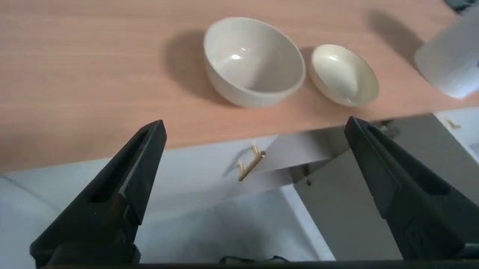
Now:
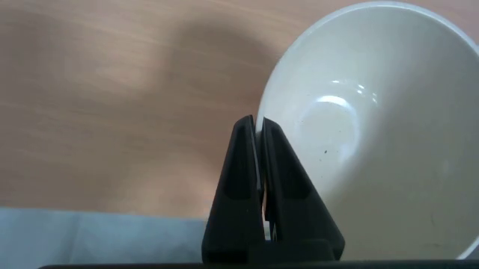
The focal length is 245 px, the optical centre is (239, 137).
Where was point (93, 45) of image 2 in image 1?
[129, 62]
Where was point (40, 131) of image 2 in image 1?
[124, 105]
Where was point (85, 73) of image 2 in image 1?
[132, 76]
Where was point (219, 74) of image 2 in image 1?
[197, 63]
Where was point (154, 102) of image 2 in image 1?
[171, 83]
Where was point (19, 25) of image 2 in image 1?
[90, 61]
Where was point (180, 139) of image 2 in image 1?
[190, 97]
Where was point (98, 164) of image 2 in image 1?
[155, 116]
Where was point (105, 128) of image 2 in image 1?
[153, 99]
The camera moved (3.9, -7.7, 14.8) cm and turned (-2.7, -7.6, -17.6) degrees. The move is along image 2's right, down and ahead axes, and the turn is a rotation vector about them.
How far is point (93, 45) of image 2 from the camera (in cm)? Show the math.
Match in image 1: (129, 62)
Lens distortion: small
Without the rotation = (129, 62) rotated by (2.7, 7.6, 17.6) degrees = (192, 28)
Parallax in x = 192 - 93 = 99 px
Pixels from centre = 192 - 239 = -47 px
Depth = (focal length · move right - pixels from centre · move ahead) / parallax = (245 · 3.9 - (-47) · 14.8) / 99 = (955.5 - (-695.6)) / 99 = 1651.1 / 99 = 16.7 cm
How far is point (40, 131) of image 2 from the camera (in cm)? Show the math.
Match in image 1: (124, 105)
Lens distortion: small
Without the rotation = (124, 105) rotated by (2.7, 7.6, 17.6) degrees = (176, 68)
Parallax in x = 176 - 40 = 136 px
Pixels from centre = 176 - 239 = -63 px
Depth = (focal length · move right - pixels from centre · move ahead) / parallax = (245 · 3.9 - (-63) · 14.8) / 136 = (955.5 - (-932.4)) / 136 = 1887.9 / 136 = 13.9 cm
